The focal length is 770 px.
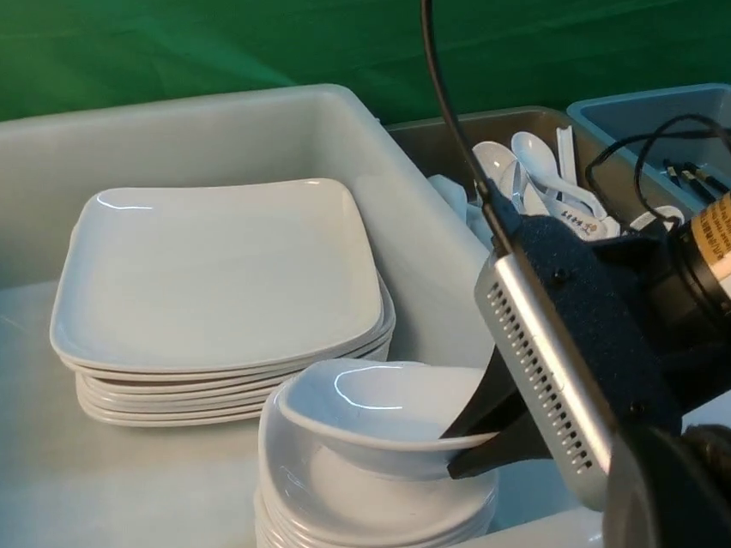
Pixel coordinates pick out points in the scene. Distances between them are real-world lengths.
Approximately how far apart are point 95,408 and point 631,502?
505 mm

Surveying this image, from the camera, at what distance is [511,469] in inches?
19.77

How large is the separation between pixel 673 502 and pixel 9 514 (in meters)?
0.528

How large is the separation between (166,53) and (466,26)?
0.929ft

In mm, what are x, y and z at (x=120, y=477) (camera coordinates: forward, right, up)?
(549, -173, -144)

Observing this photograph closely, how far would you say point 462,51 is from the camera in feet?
2.519

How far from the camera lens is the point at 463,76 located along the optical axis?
2.578 feet

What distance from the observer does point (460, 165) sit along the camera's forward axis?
2.668 ft

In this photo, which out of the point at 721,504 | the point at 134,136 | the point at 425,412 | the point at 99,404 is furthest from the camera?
the point at 134,136

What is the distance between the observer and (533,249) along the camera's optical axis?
25.8cm

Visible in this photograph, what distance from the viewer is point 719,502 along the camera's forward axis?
0.092 meters

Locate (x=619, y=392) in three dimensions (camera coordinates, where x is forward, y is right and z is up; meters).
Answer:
(0.231, 0.076, -0.035)

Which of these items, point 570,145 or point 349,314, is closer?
point 349,314

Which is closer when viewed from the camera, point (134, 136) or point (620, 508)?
point (620, 508)

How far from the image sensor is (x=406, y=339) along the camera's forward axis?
0.620 m

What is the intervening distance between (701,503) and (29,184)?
0.673 m

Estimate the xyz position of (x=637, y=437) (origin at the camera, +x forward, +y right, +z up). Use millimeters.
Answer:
(109, 38, -23)

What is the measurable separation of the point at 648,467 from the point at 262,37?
646 mm

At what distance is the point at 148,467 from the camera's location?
0.554m

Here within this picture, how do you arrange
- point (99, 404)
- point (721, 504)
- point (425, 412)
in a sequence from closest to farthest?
point (721, 504) → point (425, 412) → point (99, 404)

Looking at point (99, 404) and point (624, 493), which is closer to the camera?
point (624, 493)

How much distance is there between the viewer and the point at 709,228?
264 mm

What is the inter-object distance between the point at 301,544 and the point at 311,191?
364mm
